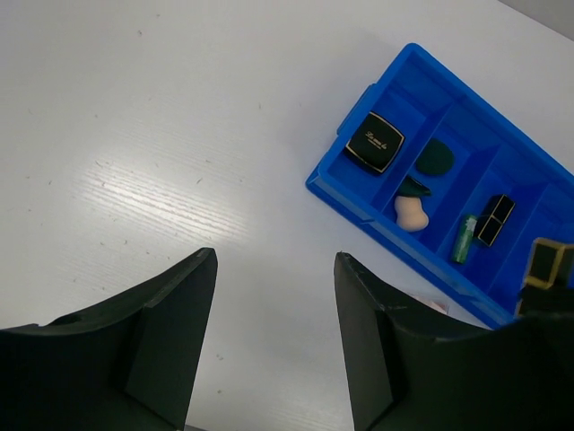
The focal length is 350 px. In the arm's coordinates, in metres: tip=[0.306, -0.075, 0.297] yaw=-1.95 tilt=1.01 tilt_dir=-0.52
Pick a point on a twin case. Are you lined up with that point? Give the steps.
Twin case: at (495, 220)
Where the gripper would land, going straight down: (232, 257)
Offset right in the picture: about 0.343 m
Offset up in the picture: about 0.050 m
Picture right, in the arm's axes = (cos(yaw), sin(yaw)) = (cos(-1.95), sin(-1.95)) = (-0.370, -0.929)
Picture up, in the arm's axes = (-sin(yaw), cos(yaw)) = (0.929, -0.370)
Move = offset right * picture right + offset up * picture up = 0.343 * (-0.370, -0.929) + 0.050 * (0.929, -0.370) = (-0.080, -0.337) m
Goal = tip + move = (0.306, -0.075) + (-0.080, -0.337) = (0.226, -0.412) m
Length of the move = sqrt((-0.080)^2 + (-0.337)^2) = 0.346 m
Lined up (within 0.02 m)? 0.346 >= 0.02, so no
